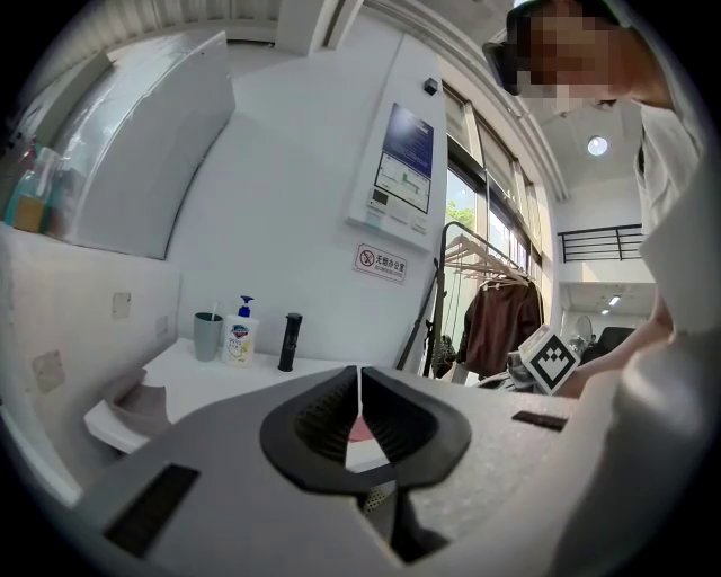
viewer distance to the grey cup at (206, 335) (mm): 348
